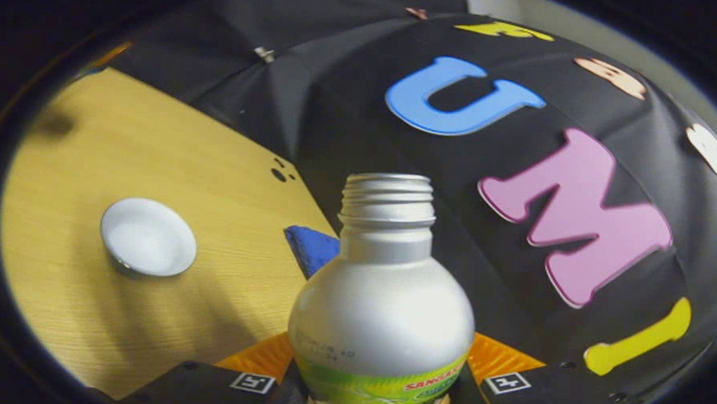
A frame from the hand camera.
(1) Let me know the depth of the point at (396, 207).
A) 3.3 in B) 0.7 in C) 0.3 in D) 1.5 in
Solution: A)
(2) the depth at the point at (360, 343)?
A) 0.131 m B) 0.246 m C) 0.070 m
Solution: C)
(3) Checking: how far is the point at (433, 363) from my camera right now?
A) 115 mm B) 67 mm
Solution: B)
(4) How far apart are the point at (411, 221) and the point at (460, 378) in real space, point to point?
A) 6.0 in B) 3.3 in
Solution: B)
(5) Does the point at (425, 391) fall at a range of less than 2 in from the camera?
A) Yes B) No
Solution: B)
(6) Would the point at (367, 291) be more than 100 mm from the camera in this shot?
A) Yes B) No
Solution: B)
